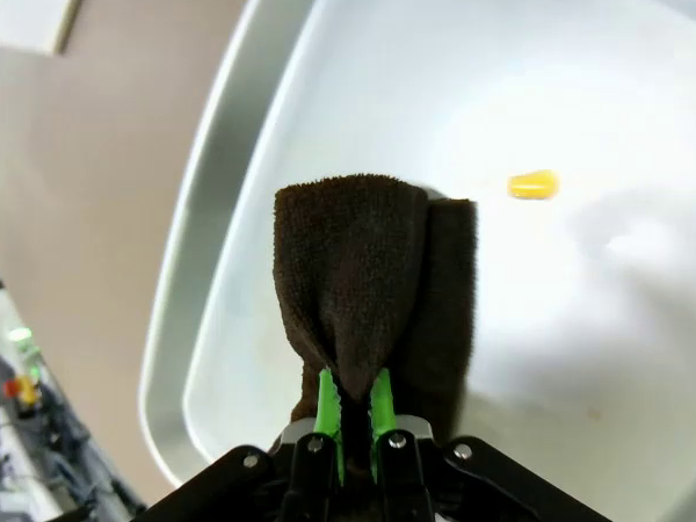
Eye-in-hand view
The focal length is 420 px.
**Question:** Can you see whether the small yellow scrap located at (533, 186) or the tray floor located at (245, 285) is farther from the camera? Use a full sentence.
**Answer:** In this photo, of the small yellow scrap located at (533, 186) and the tray floor located at (245, 285), the more distant one is the tray floor.

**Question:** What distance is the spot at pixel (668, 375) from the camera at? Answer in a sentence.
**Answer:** The distance from the camera to the spot at pixel (668, 375) comes out to 11.8 cm.

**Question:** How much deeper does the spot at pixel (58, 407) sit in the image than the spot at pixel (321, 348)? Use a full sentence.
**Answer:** Behind the spot at pixel (321, 348), at a greater camera distance, sits the spot at pixel (58, 407), by 54.5 cm.

